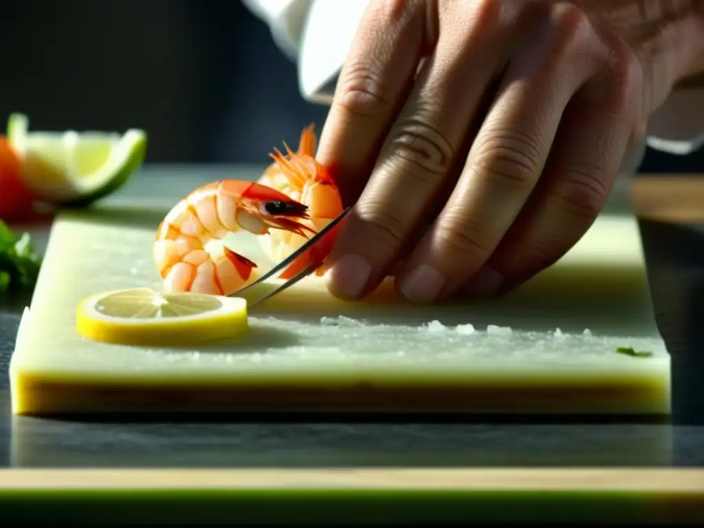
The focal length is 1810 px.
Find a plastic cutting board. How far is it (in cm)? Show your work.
Position in the image: (350, 339)
Edge pixels: (20, 333), (661, 344)
Apparent size = √((661 − 20)² + (344 − 333)²) = 641 px
Physical size ≈ 18.5 cm
Distance from the camera = focal length × physical size ÷ apparent size = 1810 × 18.5 ÷ 641 = 52.2 cm
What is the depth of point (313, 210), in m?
0.58
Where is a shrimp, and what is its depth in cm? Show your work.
Position in the image: (207, 230)
Edge pixels: (158, 269), (288, 196)
Apparent size = √((288 − 158)² + (269 − 196)²) = 149 px
Physical size ≈ 4.7 cm
Distance from the camera = focal length × physical size ÷ apparent size = 1810 × 4.7 ÷ 149 = 57.1 cm
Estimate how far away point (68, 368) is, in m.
0.50
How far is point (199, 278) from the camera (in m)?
0.57
